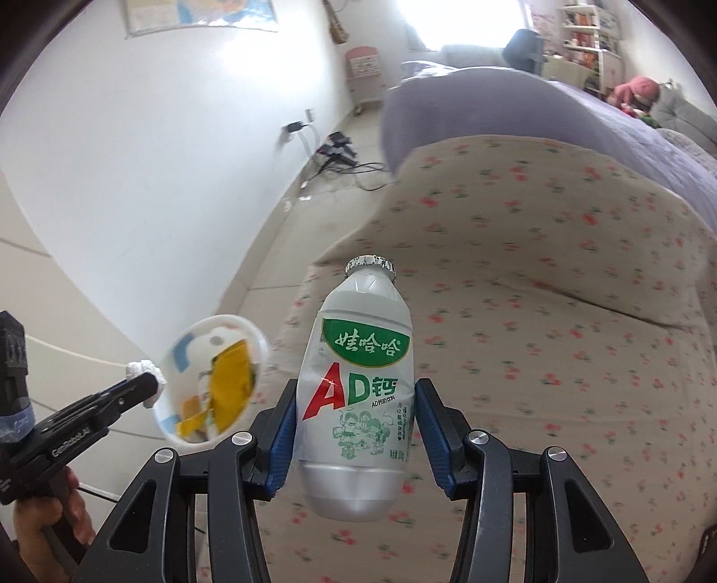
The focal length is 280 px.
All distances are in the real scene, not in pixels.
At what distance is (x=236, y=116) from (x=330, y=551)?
1105 mm

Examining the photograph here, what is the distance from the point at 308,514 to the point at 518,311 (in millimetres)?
267

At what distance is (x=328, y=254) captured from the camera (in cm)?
33.6

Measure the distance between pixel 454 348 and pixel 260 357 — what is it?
20.3 cm

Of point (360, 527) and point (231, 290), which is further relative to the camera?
point (231, 290)

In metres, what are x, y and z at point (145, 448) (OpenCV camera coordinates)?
(-0.378, 0.234, 0.334)

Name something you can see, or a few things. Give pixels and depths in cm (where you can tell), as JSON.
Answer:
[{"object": "bin", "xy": [251, 337], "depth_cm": 33.0}, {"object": "tissue", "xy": [159, 380]}, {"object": "white AD calcium milk bottle", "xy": [359, 377], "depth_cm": 10.0}]

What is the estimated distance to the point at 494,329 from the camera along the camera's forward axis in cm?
24.2

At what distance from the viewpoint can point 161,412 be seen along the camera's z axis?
0.275m

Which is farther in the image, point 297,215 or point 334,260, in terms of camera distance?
point 297,215

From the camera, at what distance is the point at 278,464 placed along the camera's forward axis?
0.073 meters

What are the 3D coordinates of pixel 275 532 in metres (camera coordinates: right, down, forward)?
(-0.070, 0.178, 0.166)

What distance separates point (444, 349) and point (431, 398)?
151 mm

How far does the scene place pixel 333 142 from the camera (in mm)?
1336

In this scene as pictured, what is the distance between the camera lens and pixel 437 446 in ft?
0.259

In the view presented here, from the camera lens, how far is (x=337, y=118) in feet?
5.652

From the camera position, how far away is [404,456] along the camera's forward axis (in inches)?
3.78
